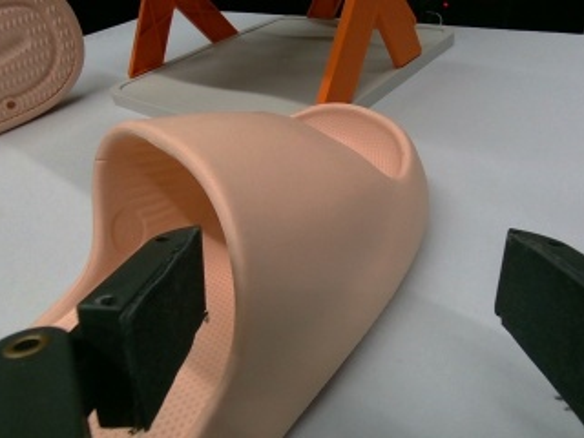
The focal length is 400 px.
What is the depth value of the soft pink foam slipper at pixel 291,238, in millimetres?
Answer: 114 mm.
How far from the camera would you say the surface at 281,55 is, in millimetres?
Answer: 394 mm.
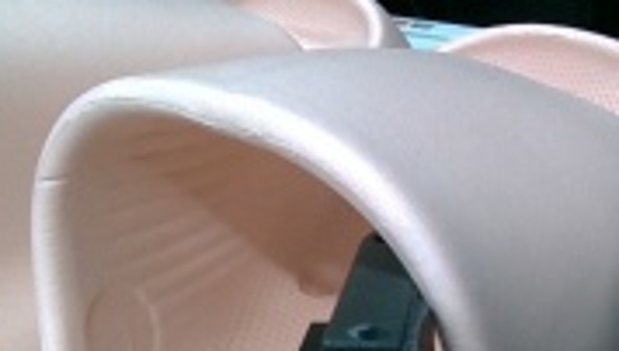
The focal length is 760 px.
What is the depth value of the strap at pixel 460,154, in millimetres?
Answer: 98 mm.
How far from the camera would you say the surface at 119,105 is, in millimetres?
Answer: 130 mm.
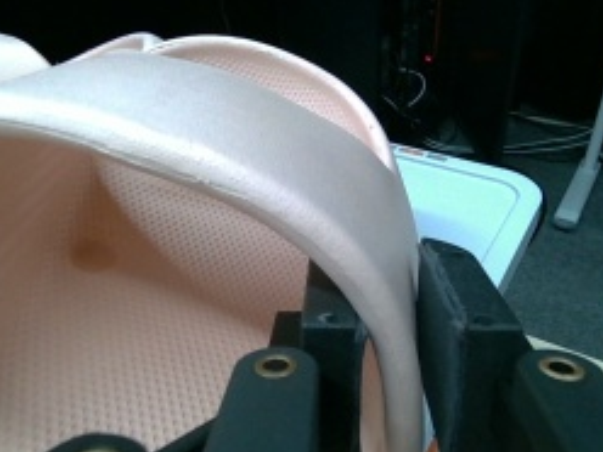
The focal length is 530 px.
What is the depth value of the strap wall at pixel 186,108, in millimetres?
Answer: 87 mm.
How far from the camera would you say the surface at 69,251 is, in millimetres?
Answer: 182 mm.
